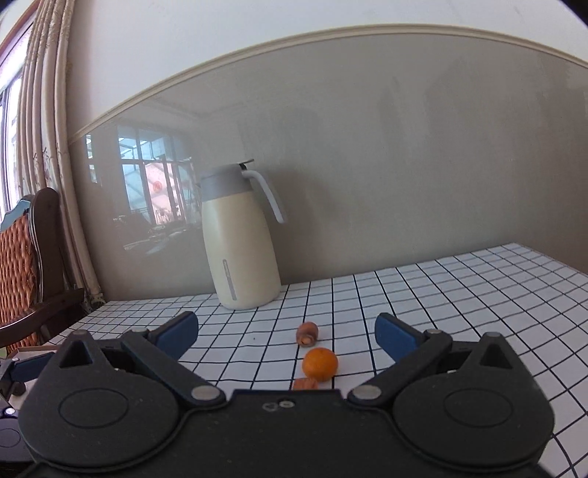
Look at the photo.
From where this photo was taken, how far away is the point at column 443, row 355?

7.4 centimeters.

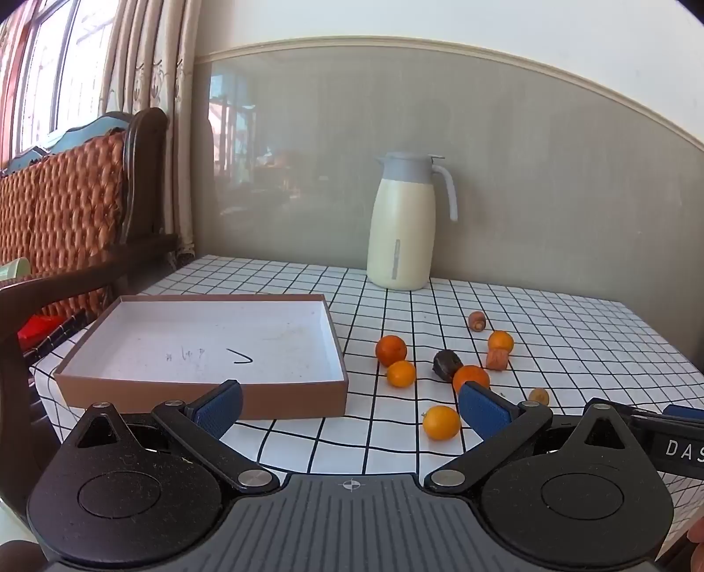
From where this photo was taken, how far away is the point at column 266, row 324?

48.3 centimeters.

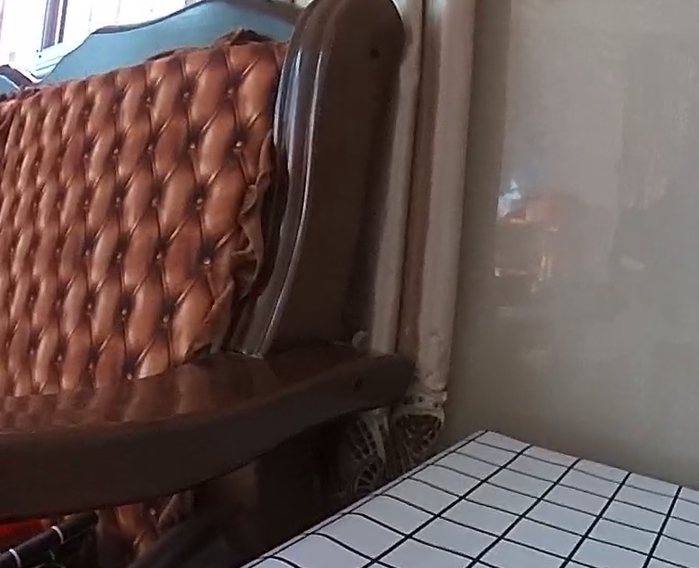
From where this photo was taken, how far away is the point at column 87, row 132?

71.0 centimeters.

